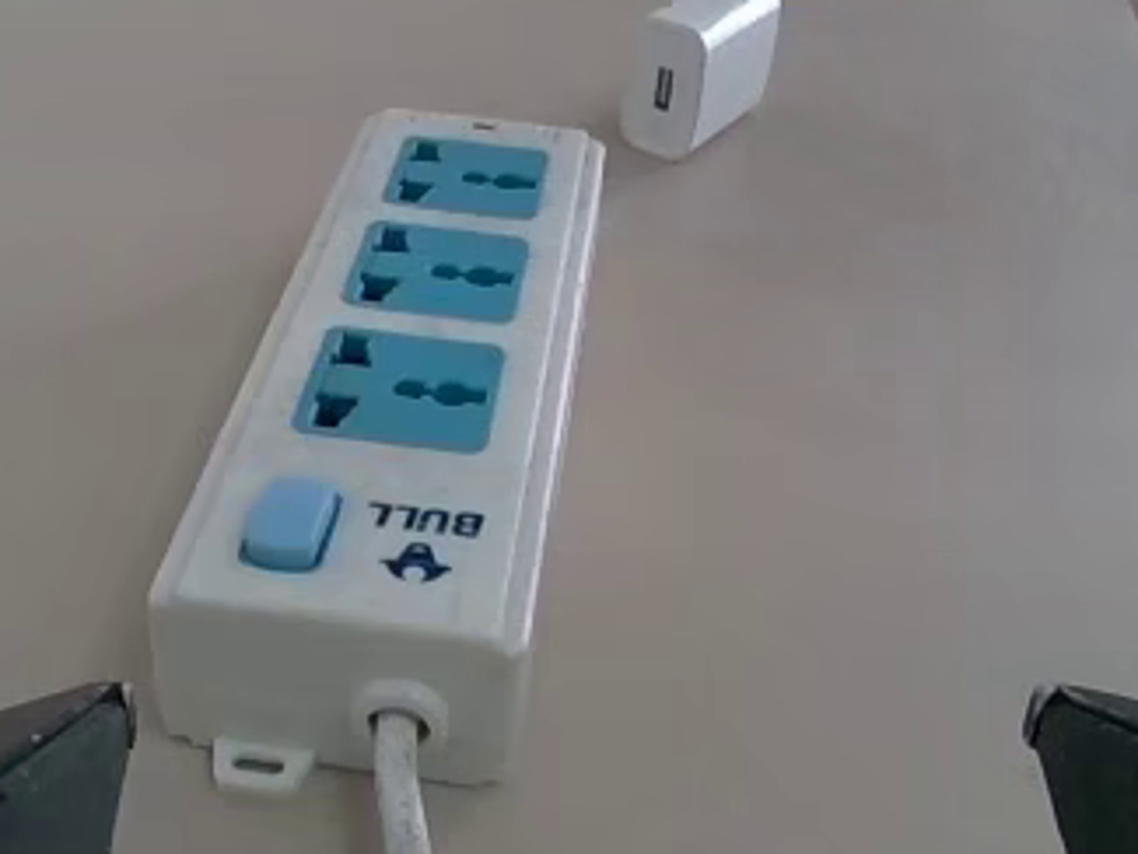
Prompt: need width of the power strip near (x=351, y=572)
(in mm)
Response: 54 millimetres

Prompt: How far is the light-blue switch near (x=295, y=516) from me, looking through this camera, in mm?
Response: 203 millimetres

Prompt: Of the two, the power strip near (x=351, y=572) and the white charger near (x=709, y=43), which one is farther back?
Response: the white charger

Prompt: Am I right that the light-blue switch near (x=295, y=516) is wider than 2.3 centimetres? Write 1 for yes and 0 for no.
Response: 0

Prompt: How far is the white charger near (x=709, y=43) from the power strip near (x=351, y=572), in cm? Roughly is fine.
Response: 22 centimetres

